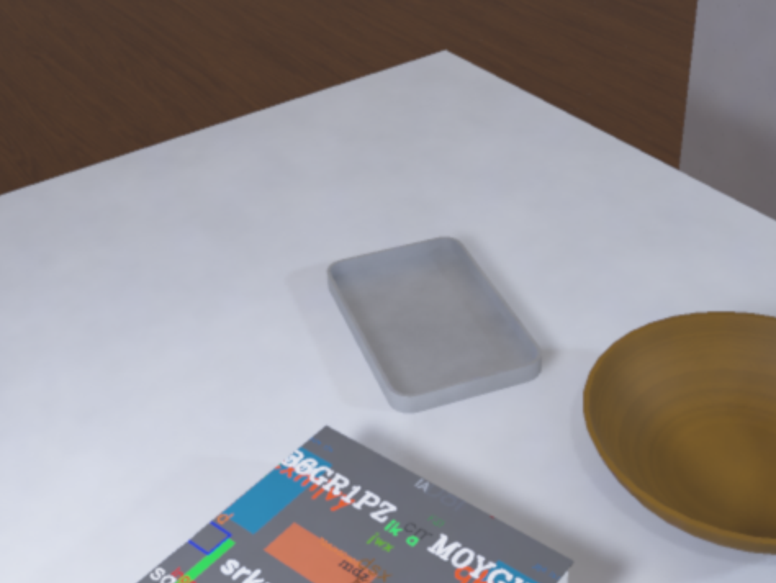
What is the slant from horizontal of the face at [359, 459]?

around 0 degrees

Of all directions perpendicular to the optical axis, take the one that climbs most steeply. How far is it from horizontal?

around 54 degrees

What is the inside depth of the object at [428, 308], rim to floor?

around 1.0 cm

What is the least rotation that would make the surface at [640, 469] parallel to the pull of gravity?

around 55 degrees

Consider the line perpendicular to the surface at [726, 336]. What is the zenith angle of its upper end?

around 58 degrees

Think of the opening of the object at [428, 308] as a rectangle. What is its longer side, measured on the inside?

around 13.2 cm

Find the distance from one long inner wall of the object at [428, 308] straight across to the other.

around 8.4 cm

